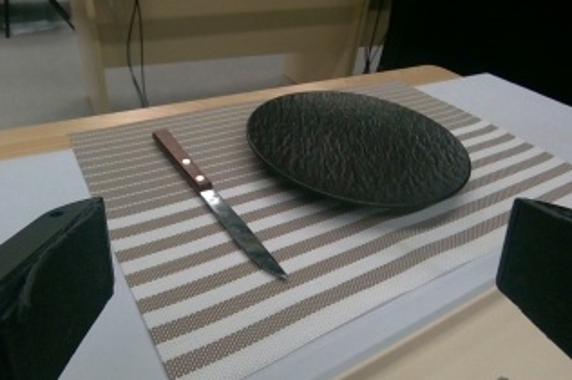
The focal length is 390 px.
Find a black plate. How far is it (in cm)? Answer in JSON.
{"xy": [357, 147], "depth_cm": 38.7}
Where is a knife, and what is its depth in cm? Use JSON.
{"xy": [228, 218], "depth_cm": 29.5}
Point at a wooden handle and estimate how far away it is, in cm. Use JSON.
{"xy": [167, 143], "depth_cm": 35.9}
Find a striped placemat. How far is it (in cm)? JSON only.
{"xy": [228, 317], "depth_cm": 23.1}
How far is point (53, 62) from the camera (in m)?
2.343
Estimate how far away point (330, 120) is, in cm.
42.3
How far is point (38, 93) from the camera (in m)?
2.008
